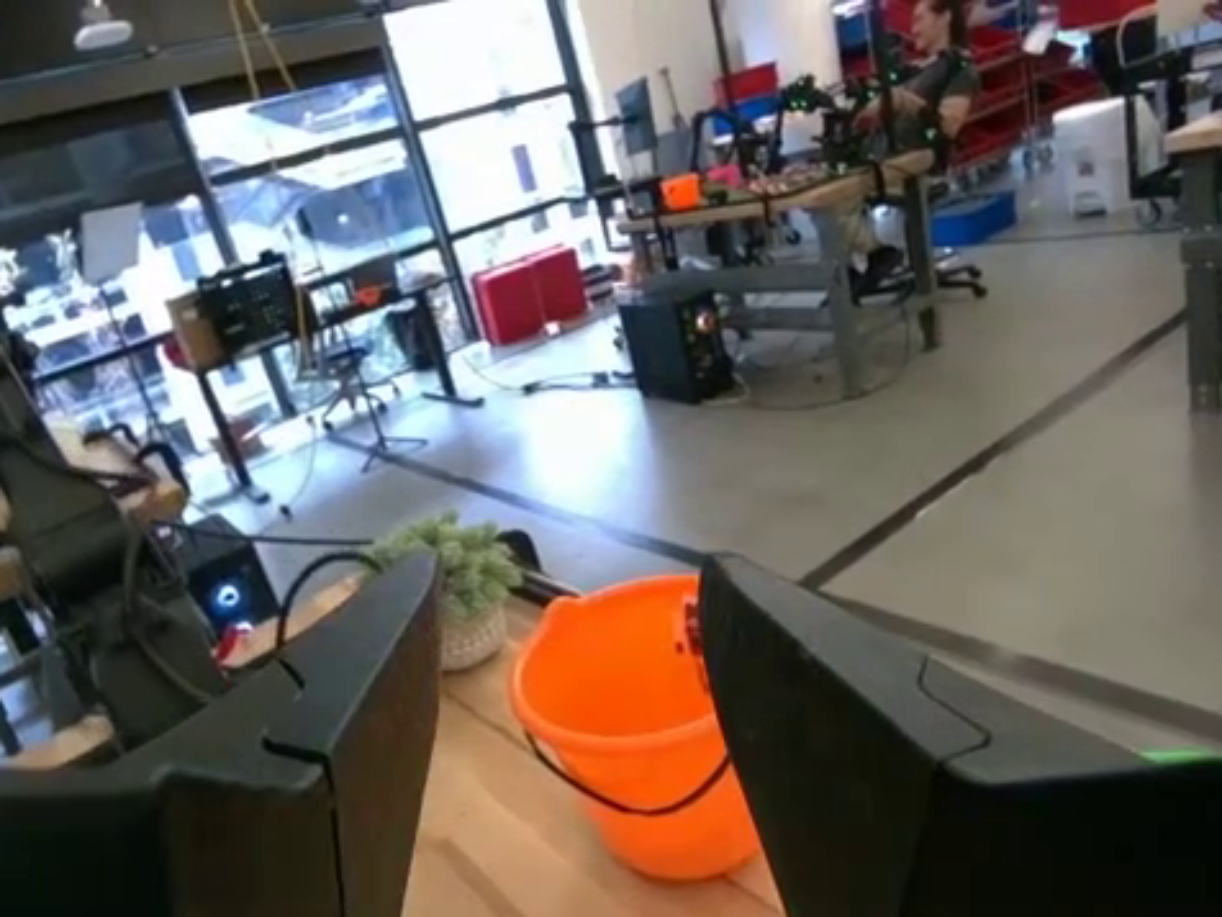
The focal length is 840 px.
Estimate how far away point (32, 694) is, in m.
2.675
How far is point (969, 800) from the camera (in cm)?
5.8
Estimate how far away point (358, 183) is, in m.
5.107
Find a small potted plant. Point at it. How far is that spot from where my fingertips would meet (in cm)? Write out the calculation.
Where the fingertips would meet: at (596, 600), depth: about 10.9 cm
Small potted plant: at (481, 576), depth: about 74.2 cm
Forward = object depth - fingertip depth = 74.2 - 10.9 = 63.3 cm
Right of the fingertips: about -4.0 cm
Down from the fingertips: about 8.7 cm
Distance = sqrt(forward^2 + right^2 + down^2) = sqrt(63.3^2 + (-4.0)^2 + 8.7^2) = 64.0 cm
